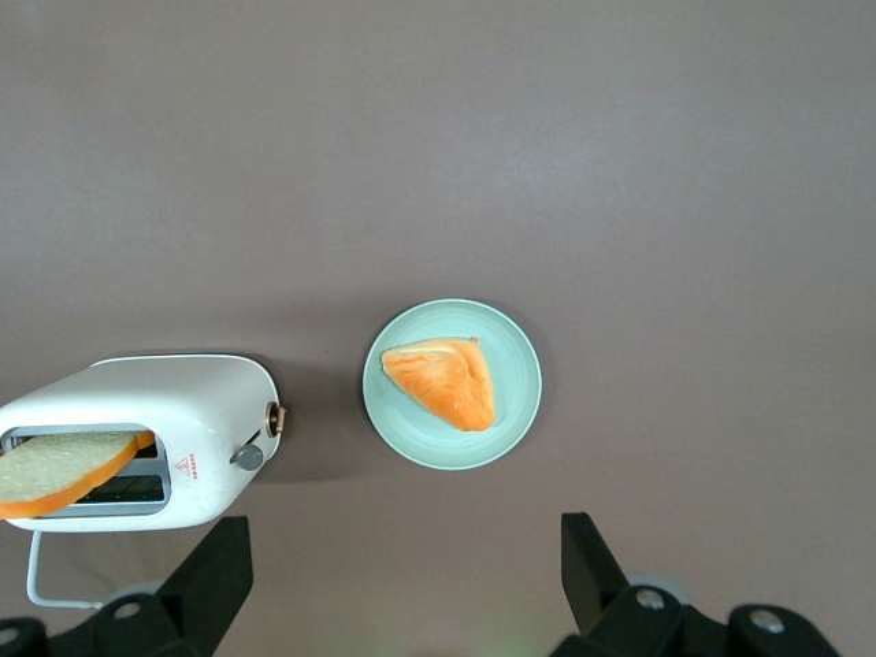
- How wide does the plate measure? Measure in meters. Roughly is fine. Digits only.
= 0.20
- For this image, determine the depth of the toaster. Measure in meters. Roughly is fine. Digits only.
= 0.47
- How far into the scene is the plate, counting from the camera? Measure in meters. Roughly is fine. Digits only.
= 0.62
